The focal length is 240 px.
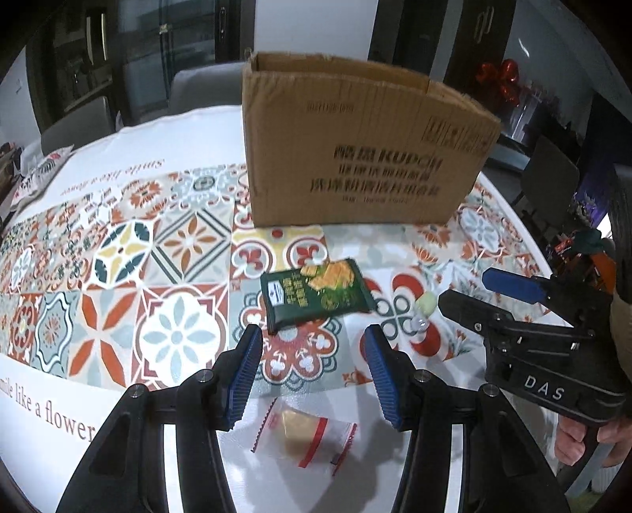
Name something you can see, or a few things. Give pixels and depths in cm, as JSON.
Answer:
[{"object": "cardboard box", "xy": [356, 158], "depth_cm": 17.7}, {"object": "dark green packet", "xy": [316, 294], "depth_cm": 18.9}, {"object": "patterned tablecloth", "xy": [119, 276], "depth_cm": 19.0}]

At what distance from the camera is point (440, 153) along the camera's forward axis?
176 mm

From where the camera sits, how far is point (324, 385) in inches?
6.31

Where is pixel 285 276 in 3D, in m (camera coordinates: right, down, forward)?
(-0.022, 0.006, 0.195)

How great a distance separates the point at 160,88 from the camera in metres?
0.90

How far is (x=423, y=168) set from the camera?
19.0 cm

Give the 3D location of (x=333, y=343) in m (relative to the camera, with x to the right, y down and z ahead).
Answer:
(0.015, 0.057, 0.179)

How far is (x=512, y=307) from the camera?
0.690 feet

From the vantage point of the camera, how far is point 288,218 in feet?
0.75

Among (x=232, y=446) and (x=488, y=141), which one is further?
(x=488, y=141)

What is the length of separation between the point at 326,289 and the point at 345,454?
0.422 ft

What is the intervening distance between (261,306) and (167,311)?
84mm

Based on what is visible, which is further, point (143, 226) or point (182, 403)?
point (143, 226)

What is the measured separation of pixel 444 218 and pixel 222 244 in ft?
0.83

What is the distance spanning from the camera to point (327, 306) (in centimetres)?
18.4

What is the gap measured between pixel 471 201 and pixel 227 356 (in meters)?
0.39

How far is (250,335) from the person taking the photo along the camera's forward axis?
4.30 inches

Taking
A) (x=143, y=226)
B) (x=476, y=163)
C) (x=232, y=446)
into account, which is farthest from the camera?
(x=143, y=226)
